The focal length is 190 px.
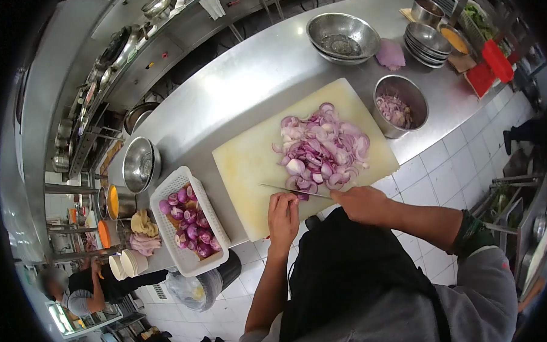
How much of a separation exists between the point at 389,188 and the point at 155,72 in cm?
233.8

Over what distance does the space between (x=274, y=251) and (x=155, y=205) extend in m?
0.47

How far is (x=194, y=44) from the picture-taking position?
131.1 cm

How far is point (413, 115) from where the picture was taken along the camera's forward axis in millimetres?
415

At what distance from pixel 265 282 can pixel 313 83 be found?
581mm

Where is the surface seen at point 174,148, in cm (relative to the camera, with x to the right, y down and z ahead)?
(-40.1, -8.9, 67.8)

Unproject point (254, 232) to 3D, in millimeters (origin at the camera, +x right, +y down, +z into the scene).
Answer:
(-55, 177, 515)

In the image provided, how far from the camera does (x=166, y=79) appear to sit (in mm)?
1801

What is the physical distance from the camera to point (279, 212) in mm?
423

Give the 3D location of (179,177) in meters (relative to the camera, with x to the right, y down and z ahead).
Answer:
(-0.312, 0.022, 0.564)

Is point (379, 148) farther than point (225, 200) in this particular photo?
No

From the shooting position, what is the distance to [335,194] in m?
0.40

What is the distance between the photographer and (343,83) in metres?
0.47

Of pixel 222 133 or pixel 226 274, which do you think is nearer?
pixel 222 133

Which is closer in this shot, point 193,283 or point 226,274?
point 193,283

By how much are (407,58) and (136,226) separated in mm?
1313

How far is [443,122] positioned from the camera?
0.41 m

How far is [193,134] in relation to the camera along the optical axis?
25.86 inches

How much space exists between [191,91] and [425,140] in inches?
34.40

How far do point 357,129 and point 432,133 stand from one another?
27.9cm

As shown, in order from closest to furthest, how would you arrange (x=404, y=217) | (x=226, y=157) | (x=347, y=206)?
(x=404, y=217) < (x=347, y=206) < (x=226, y=157)

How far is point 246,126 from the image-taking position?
595 mm

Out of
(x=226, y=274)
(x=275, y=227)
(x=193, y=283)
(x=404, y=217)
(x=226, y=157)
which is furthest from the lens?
(x=226, y=274)
